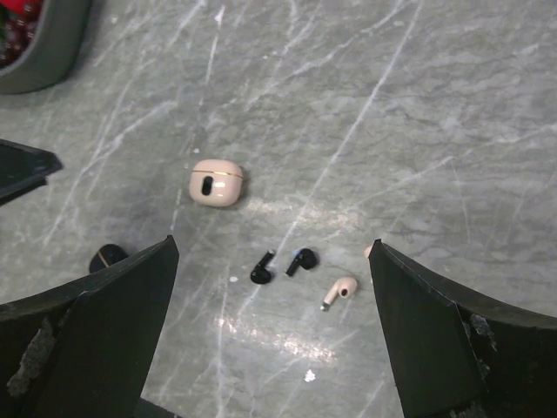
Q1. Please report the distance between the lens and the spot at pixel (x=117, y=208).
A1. 39.3 cm

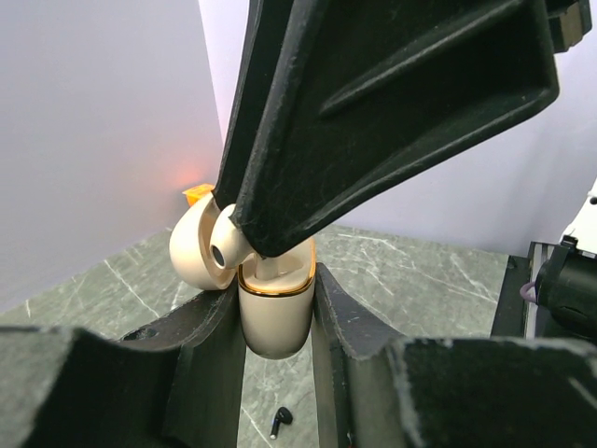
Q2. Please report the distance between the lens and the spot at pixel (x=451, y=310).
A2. 51.3 cm

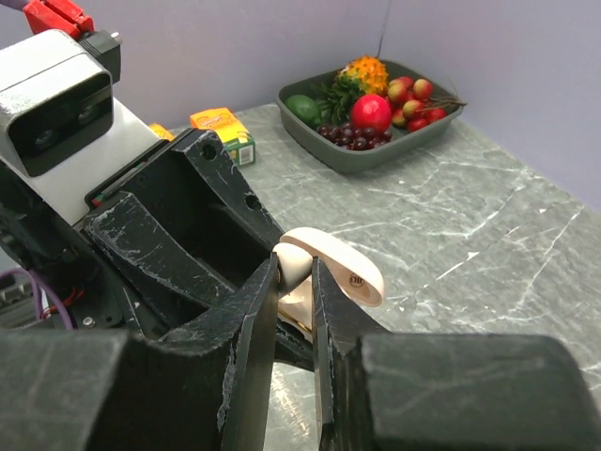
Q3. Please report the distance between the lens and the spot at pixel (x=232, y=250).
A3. 21.0 cm

